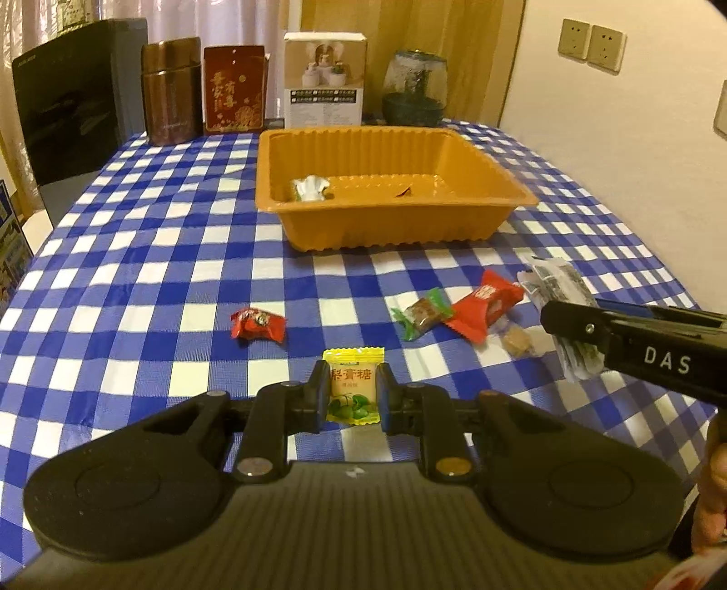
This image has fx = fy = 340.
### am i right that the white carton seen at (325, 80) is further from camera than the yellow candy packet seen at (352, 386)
Yes.

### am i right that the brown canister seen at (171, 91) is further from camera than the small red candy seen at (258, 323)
Yes.

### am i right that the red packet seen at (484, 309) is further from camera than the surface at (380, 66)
No.

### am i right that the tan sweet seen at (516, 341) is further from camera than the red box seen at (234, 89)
No.

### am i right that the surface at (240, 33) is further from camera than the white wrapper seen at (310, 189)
Yes.

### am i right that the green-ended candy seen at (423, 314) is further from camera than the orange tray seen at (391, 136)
No.

